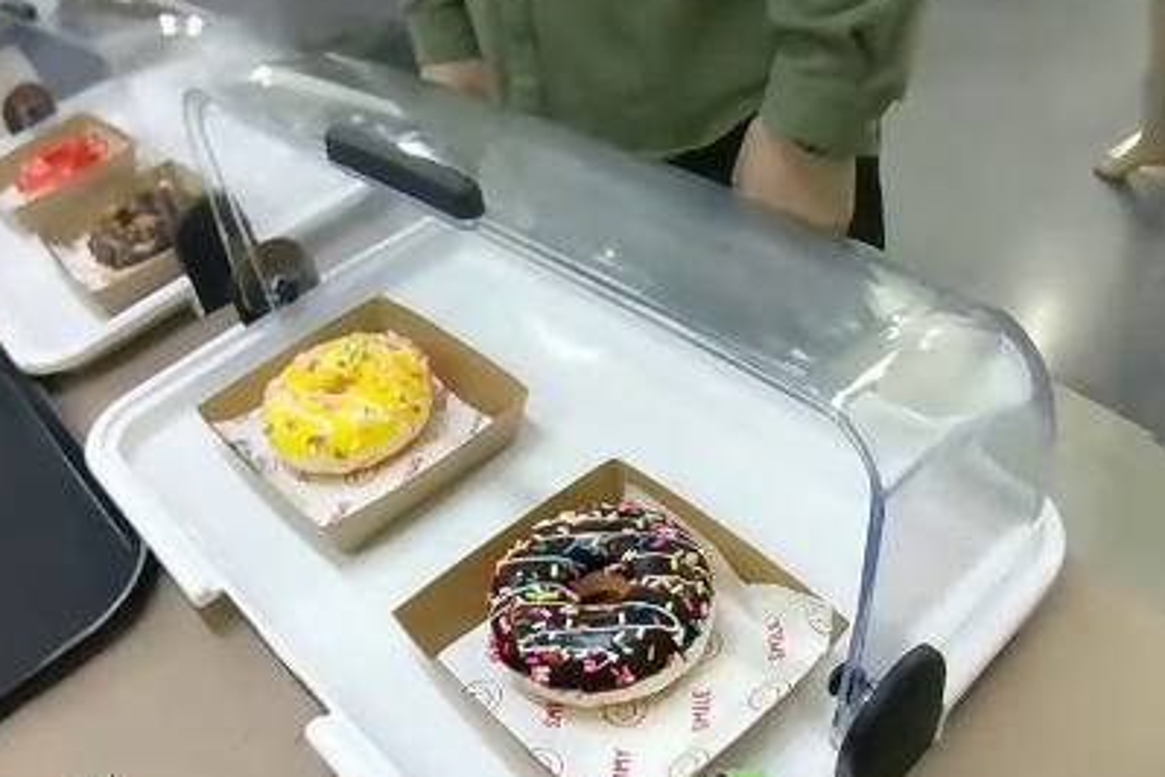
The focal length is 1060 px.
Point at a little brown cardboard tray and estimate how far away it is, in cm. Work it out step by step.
Pixel: (471, 430)
Endpoints: (263, 486), (469, 347)
Size in the image = sqrt((469 - 263)^2 + (486 - 347)^2) = 249 px
Physical size ≈ 12.8 cm
Distance = focal length * physical size / size in the image = 1060 * 12.8 / 249 = 54.5 cm
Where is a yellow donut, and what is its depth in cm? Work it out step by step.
Pixel: (348, 404)
Endpoints: (266, 431), (429, 377)
Size in the image = sqrt((429 - 266)^2 + (431 - 377)^2) = 172 px
Physical size ≈ 8.6 cm
Distance = focal length * physical size / size in the image = 1060 * 8.6 / 172 = 53.0 cm
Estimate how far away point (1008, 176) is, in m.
1.962
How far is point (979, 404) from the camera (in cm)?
29.1
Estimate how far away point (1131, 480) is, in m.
1.348
